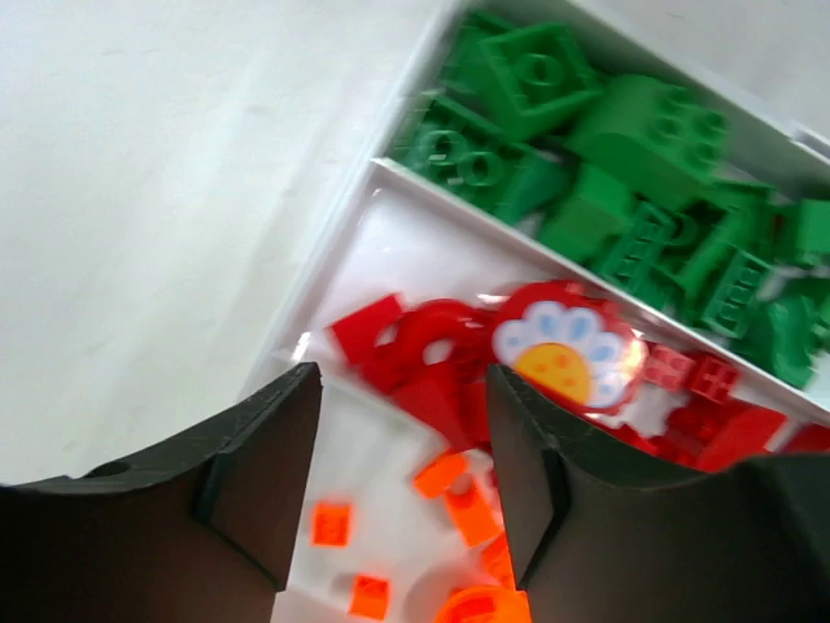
<question>Listing the small orange lego at pixel (471,513) and the green brick at pixel (646,133) by position from left to right, someone accidentally reversed the order. Which ended up last, the green brick at pixel (646,133) or the small orange lego at pixel (471,513)? Format: JSON</question>
<answer>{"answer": "the small orange lego"}</answer>
<question>Which side of the green brick at pixel (646,133) is its near side to the gripper, right or left, as the camera sees it? Format: JSON</question>
<answer>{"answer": "left"}</answer>
<question>Copying the photo's arrangement of the small orange lego at pixel (471,513) and the small orange brick at pixel (332,518) onto a shelf, which side would the small orange brick at pixel (332,518) occupy, left or right? Format: JSON</question>
<answer>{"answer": "left"}</answer>
<question>Cropping away the upper part of the picture bit by bit, which of the small orange brick at pixel (332,518) or the green brick at pixel (646,133) is the last to remain? Format: JSON</question>
<answer>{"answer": "the small orange brick"}</answer>
